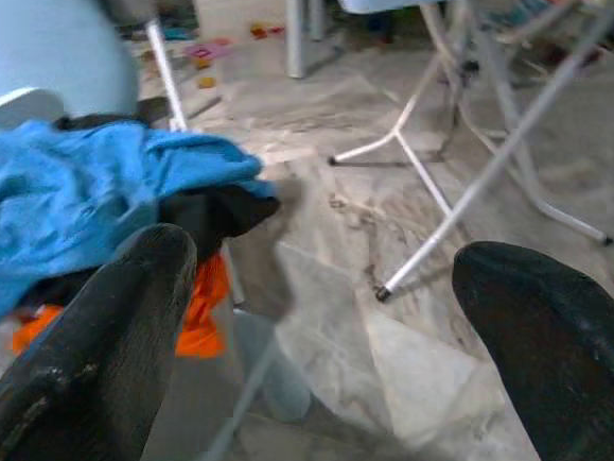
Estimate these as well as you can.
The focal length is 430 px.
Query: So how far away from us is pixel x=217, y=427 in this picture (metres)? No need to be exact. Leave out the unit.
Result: 0.59
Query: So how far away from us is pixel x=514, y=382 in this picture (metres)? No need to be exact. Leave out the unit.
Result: 0.08
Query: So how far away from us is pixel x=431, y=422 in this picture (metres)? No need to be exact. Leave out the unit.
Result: 0.84
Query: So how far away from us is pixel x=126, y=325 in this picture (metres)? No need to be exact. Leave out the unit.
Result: 0.06
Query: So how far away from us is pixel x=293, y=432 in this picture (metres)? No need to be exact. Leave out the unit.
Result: 0.85
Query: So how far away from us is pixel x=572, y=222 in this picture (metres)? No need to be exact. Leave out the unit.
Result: 1.08
